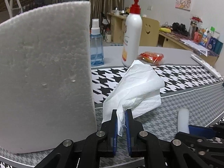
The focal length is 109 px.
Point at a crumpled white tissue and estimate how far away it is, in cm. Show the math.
Position in the image: (136, 85)
Edge pixels: (115, 86), (148, 111)
Span in the image = sqrt((148 - 115)^2 + (111 - 86)^2) = 41 px
Real span ≈ 5.5 cm
Distance = focal length * real span / span in the image = 109 * 5.5 / 41 = 14.6 cm
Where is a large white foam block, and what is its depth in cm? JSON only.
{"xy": [36, 76], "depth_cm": 5.5}
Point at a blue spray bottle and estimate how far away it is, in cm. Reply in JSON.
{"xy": [96, 44], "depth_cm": 26.1}
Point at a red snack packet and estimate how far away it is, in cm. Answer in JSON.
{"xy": [151, 57], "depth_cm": 32.8}
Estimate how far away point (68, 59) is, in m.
0.062
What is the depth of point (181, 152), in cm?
5.3
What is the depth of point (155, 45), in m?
0.999
